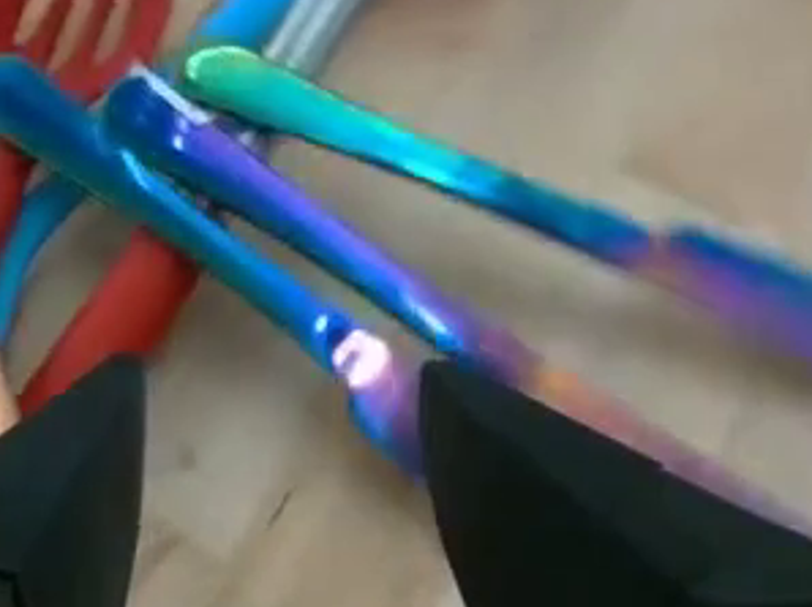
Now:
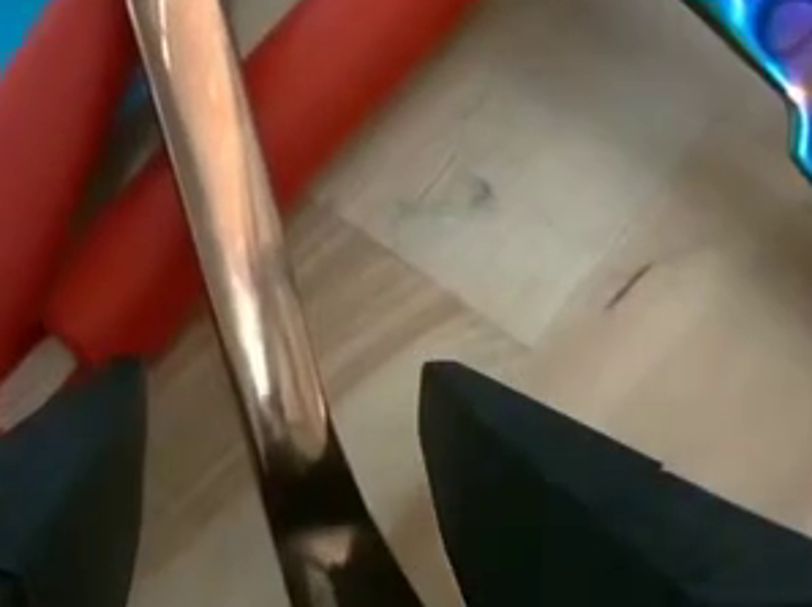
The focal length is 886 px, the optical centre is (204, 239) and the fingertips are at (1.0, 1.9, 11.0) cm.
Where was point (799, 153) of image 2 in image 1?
[350, 418]
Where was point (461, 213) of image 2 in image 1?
[177, 473]
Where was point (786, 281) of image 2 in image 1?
[366, 495]
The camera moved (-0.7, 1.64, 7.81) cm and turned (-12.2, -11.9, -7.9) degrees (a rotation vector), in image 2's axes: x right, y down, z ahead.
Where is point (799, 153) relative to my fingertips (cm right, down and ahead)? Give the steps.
Same point in image 1: (350, 418)
Lens distortion: small
With the camera's turn undone = (350, 418) rotated by (12.2, 11.9, 7.9) degrees = (529, 263)
Disparity in x = 529 − 799 = -270 px
Pixels from centre = 529 − 204 = 325 px
Depth = (focal length × move right − pixels from centre × move ahead) / disparity = (886 × (-0.7) − 325 × 7.81) / (-270) = (-620.2 − 2538.25) / (-270) = -3158.45 / (-270) = 11.7 cm
Right of the camera = (x − centre x) × depth / focal length = (799 − 204) × 11.7 / 886 = 7.9 cm
Down from the camera = (y − centre y) × depth / focal length = (153 − 239) × 11.7 / 886 = -1.1 cm
From the fingertips = (right, down, depth) − fingertips = (7.9, -1.1, 11.7) − (1.0, 1.9, 11.0) = (6.9, -3.0, 0.7) cm
Would the fingertips close on that exact spot? no
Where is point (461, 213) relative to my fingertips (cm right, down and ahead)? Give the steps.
Same point in image 1: (177, 473)
Lens distortion: small
With the camera's turn undone = (177, 473) rotated by (12.2, 11.9, 7.9) degrees = (342, 288)
Disparity in x = 342 − 461 = -119 px
Pixels from centre = 342 − 204 = 138 px
Depth = (focal length × move right − pixels from centre × move ahead) / disparity = (886 × (-0.7) − 138 × 7.81) / (-119) = (-620.2 − 1077.78) / (-119) = -1697.98 / (-119) = 14.3 cm
Right of the camera = (x − centre x) × depth / focal length = (461 − 204) × 14.3 / 886 = 4.1 cm
Down from the camera = (y − centre y) × depth / focal length = (213 − 239) × 14.3 / 886 = -0.4 cm
From the fingertips = (right, down, depth) − fingertips = (4.1, -0.4, 14.3) − (1.0, 1.9, 11.0) = (3.1, -2.3, 3.3) cm
Would the fingertips close on that exact spot? no
